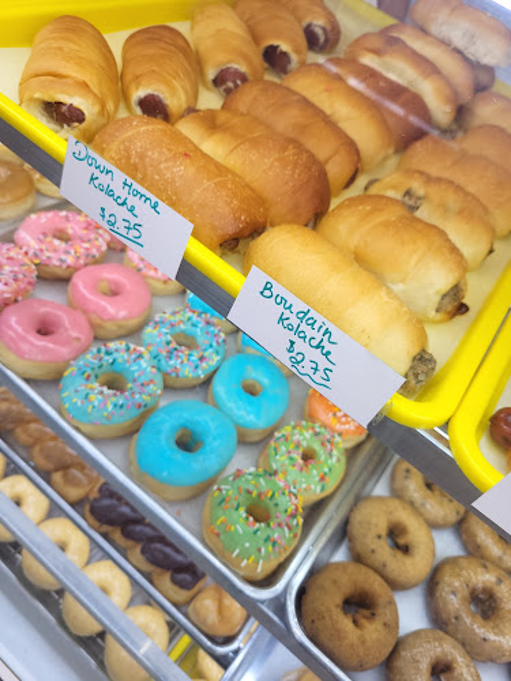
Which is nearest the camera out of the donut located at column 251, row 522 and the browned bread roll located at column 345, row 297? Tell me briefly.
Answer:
The browned bread roll sits closer.
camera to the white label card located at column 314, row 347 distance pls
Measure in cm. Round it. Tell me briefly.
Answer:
Around 54 centimetres.
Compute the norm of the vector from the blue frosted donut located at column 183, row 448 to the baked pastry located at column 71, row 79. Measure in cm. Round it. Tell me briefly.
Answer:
Best guess: 33 centimetres.
